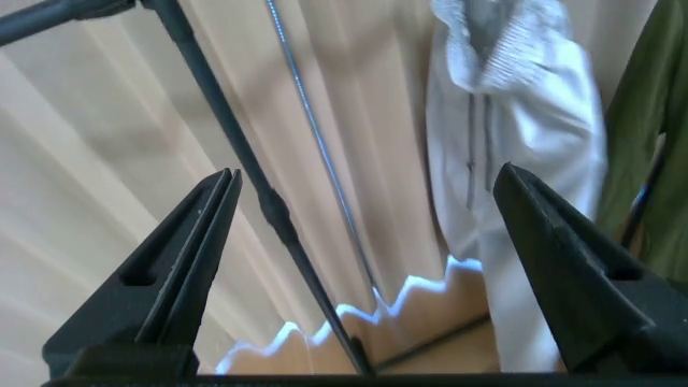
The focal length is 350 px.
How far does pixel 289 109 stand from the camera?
659 millimetres

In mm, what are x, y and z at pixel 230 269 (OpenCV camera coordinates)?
(-297, 199, 925)

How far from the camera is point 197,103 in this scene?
0.593m

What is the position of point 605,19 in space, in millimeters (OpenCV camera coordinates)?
(498, -331, 650)

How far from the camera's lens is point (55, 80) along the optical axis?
0.522m

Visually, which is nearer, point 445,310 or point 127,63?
point 127,63

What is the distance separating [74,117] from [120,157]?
0.098 metres

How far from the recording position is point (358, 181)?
2.744ft

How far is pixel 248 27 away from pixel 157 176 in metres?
0.346

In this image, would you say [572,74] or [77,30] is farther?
[77,30]

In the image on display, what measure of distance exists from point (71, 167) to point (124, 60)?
9.58 inches

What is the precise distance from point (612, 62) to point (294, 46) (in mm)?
671

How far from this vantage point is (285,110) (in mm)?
661

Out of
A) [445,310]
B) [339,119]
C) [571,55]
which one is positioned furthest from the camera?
[445,310]

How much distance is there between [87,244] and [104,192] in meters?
0.163

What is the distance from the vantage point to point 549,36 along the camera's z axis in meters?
0.280

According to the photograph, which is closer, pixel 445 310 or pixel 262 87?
pixel 262 87

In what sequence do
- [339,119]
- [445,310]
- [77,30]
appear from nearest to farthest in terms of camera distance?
[77,30], [339,119], [445,310]

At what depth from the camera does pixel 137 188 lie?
0.694m

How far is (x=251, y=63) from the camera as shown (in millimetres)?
590

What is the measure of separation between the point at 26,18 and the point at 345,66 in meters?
0.449

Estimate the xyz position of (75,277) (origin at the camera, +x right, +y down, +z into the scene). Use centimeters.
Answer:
(-62.3, 19.5, 80.3)

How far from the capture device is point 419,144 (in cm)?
79.1
